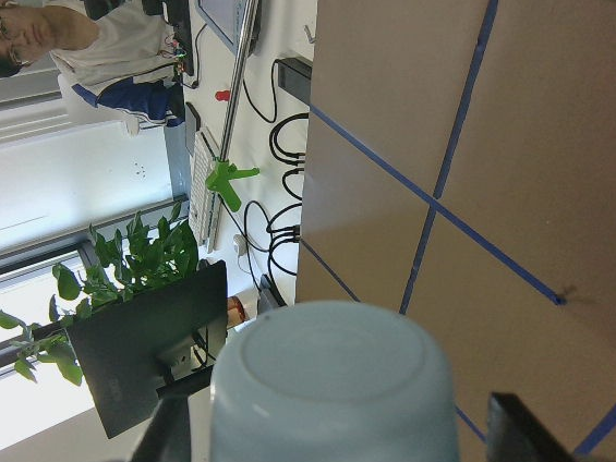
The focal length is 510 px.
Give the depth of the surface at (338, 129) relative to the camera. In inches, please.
25.3 inches
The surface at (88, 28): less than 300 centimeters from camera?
yes
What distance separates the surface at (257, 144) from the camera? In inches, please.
40.4 inches
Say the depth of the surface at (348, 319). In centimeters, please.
13.1 centimeters
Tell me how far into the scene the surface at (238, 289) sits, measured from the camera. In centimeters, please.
143.1 centimeters
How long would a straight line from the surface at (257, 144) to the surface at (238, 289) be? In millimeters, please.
538 millimeters
